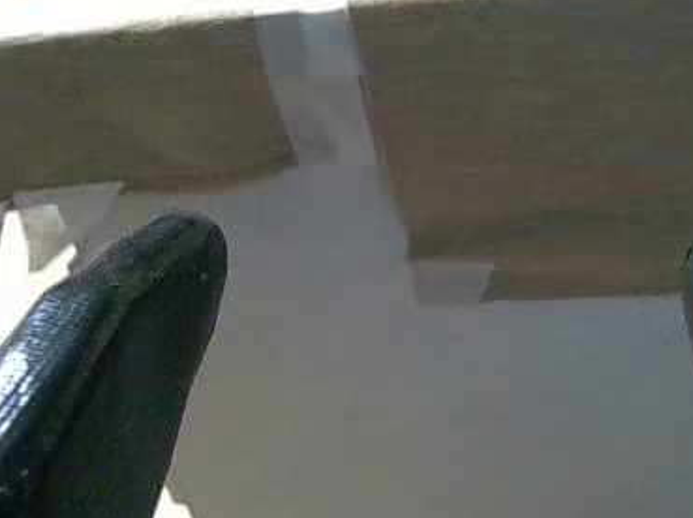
How far away does pixel <49, 190> sit from the point where this was shot (m)?
Its depth is about 0.420 m.

need distance pixel <49, 190> to pixel <646, 40>
(Unit: m)
Looks like 0.315 m.

Which has the lower depth value, pixel <474, 216> or pixel <590, 47>?
Pixel <590, 47> is closer to the camera.

Tell me: pixel <646, 40> or pixel <425, 265>, which is nearer the camera?
Should be pixel <646, 40>.

Could you check which is nearer to the camera, pixel <641, 76> or pixel <143, 288>?
Looks like pixel <143, 288>.

distance from pixel <474, 216> to pixel <143, 288> (m)?
That's roughly 0.336 m.

